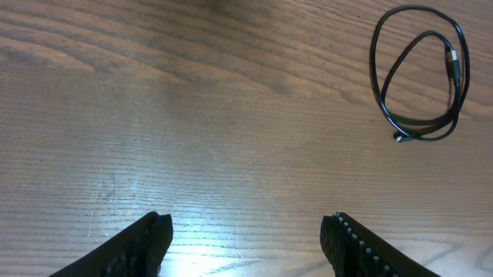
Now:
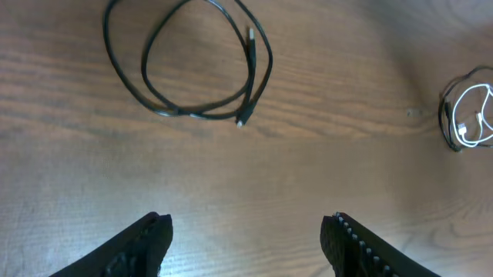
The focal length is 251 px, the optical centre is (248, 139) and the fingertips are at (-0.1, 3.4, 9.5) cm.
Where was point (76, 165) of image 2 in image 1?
[161, 105]
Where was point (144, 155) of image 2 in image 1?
[223, 104]
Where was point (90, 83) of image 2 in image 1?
[178, 25]
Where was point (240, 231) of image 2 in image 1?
[307, 198]
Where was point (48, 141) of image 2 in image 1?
[139, 79]
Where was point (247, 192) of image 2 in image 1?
[320, 159]
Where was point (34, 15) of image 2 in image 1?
out of view
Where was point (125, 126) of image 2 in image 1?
[208, 73]
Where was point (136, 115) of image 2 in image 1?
[220, 62]
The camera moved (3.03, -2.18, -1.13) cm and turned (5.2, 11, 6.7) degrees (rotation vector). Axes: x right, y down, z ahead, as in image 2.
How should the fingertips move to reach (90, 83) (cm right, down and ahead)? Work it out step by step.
In image 1: (178, 25)
Lens distortion: small
Without the rotation = (178, 25) rotated by (-5.2, -11, -6.7) degrees = (114, 56)
Disparity in y = 56 − 83 = -27 px
Pixels from centre = 56 − 139 = -83 px
Depth = (focal length × move down − pixels from centre × move ahead) / disparity = (251 × (-2.18) − (-83) × (-1.13)) / (-27) = (-547.18 − 93.79) / (-27) = -640.97 / (-27) = 23.7 cm
Right of the camera ≈ -15.1 cm
Down from the camera ≈ -5.3 cm
Offset = (right, down, depth) − fingertips = (-15.1, -5.3, 23.7) − (-0.1, 3.4, 9.5) = (-15.0, -8.7, 14.2) cm
Is that point where the fingertips would close? no
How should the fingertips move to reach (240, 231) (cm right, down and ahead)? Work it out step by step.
In image 1: (307, 198)
Lens distortion: small
Without the rotation = (307, 198) rotated by (-5.2, -11, -6.7) degrees = (266, 216)
Disparity in x = 266 − 240 = 26 px
Pixels from centre = 266 − 248 = 18 px
Depth = (focal length × move right − pixels from centre × move ahead) / disparity = (251 × 3.03 − 18 × (-1.13)) / 26 = (760.53 − (-20.34)) / 26 = 780.87 / 26 = 30.0 cm
Right of the camera ≈ -1.0 cm
Down from the camera ≈ 11.2 cm
Offset = (right, down, depth) − fingertips = (-1.0, 11.2, 30.0) − (-0.1, 3.4, 9.5) = (-0.9, 7.8, 20.5) cm
Is that point where the fingertips would close? no
